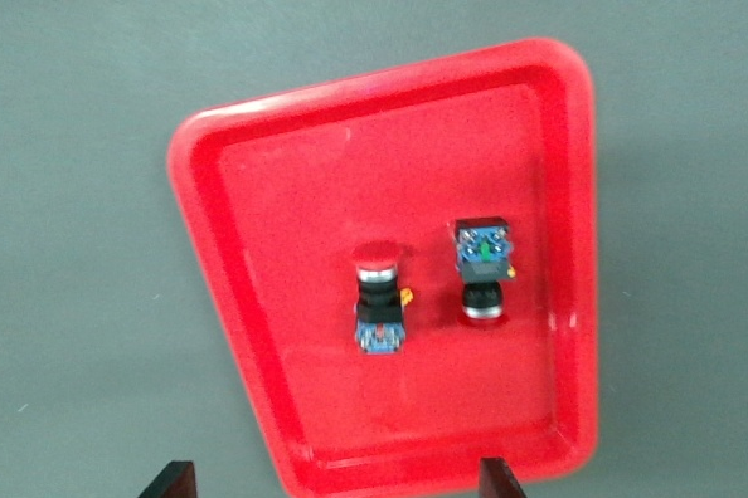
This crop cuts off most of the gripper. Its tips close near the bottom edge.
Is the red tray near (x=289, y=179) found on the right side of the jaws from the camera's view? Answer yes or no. No.
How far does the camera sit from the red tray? 33.8 centimeters.
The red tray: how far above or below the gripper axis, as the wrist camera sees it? 13.5 centimeters up.
